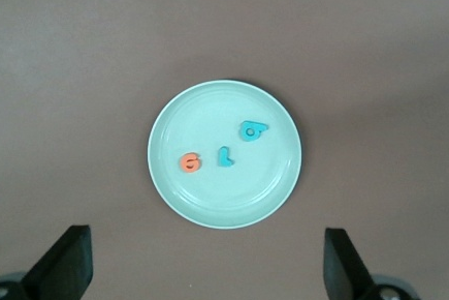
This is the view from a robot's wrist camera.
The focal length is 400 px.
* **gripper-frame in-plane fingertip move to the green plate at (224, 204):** left 0.4 centimetres, down 13.7 centimetres
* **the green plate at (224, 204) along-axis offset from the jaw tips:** 36.7 centimetres
